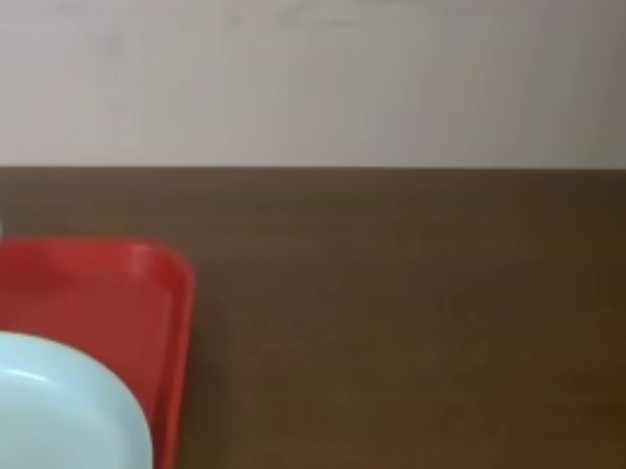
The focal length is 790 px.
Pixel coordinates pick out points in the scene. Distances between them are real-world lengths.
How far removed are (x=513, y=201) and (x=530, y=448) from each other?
25.6 cm

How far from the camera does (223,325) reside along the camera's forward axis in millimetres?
429

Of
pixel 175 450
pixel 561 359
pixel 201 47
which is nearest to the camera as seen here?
pixel 175 450

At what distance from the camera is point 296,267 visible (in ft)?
1.594

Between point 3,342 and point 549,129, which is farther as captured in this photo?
point 549,129

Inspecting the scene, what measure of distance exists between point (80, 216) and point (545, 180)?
0.345m

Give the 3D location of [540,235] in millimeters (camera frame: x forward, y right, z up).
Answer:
(541, 149, -1)

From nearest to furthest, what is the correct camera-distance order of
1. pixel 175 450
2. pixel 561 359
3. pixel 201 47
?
pixel 175 450 → pixel 561 359 → pixel 201 47

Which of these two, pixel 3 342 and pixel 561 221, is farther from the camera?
pixel 561 221

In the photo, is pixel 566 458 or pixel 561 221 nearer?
pixel 566 458

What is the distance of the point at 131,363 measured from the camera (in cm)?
39.2

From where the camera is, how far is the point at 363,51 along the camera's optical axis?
0.557 metres

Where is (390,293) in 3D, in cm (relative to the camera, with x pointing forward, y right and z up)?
(46.7, 4.4, -3.5)

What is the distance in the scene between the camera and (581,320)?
0.453 m

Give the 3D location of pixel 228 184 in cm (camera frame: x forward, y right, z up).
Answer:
(58.8, -6.5, 3.7)

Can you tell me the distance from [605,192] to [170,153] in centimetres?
32.2

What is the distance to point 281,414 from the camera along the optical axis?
0.368 metres

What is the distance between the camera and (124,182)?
57.7 cm

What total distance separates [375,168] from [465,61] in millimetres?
100

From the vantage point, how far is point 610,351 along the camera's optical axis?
0.429 m

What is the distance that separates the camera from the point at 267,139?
0.584 metres

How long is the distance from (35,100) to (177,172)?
0.386ft

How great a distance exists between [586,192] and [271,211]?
0.233m
